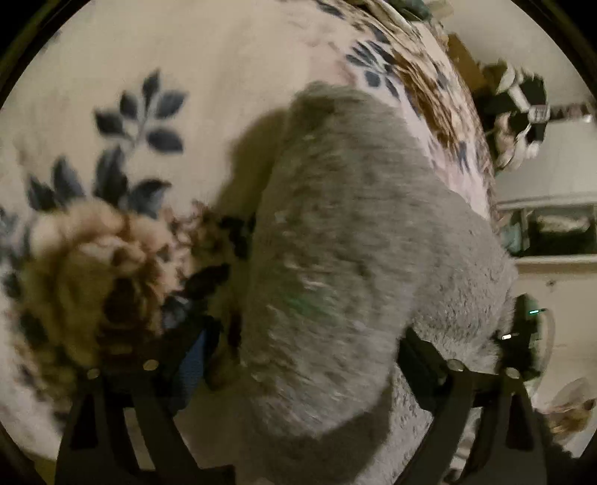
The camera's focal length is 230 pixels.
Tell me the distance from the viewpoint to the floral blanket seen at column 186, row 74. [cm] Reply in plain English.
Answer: Looking through the camera, the floral blanket seen at column 186, row 74 is about 8.5 cm away.
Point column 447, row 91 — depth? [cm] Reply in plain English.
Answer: Point column 447, row 91 appears at a camera distance of 25.2 cm.
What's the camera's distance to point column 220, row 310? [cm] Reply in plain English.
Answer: From the viewpoint of this photo, point column 220, row 310 is 12.4 cm away.
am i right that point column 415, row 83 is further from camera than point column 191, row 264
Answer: yes
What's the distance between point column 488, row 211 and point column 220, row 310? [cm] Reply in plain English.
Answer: Between point column 488, row 211 and point column 220, row 310, the distance is 46.5 cm.
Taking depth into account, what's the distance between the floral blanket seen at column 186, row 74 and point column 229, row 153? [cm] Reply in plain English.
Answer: Between the floral blanket seen at column 186, row 74 and point column 229, row 153, the distance is 5.6 cm.
